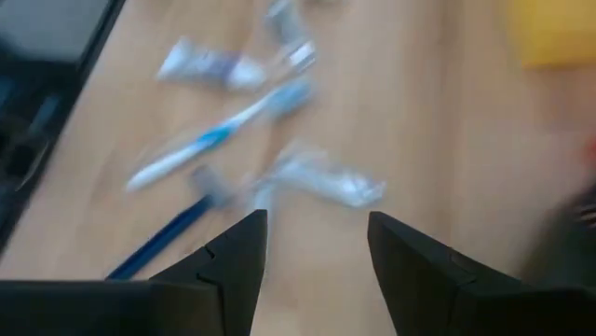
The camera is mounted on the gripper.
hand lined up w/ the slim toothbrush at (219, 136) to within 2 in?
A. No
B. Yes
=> A. No
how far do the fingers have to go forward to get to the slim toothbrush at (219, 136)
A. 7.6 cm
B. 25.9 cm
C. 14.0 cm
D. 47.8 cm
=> C. 14.0 cm
